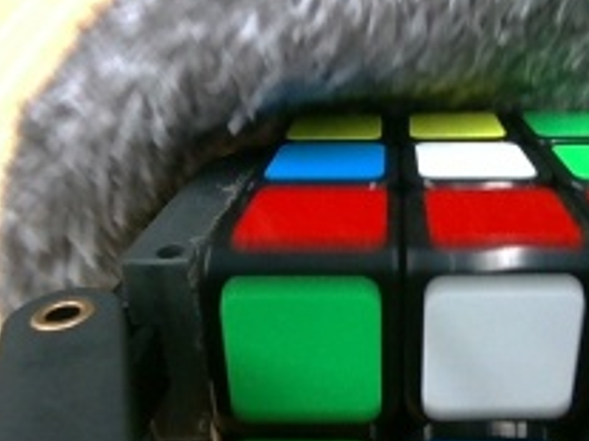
- Does pixel (x=507, y=337) appear deeper in the image than pixel (x=328, y=157)? True or false?
- false
- Guess how far pixel (x=7, y=15) is from the lens.
- Estimated at 40.9 cm.
- Could you estimate how far pixel (x=311, y=206) is from the camera?
- 7.1 cm from the camera.
- From the camera's point of view, is pixel (x=115, y=186) or pixel (x=559, y=217) farther away?
- Pixel (x=115, y=186), it's more distant.
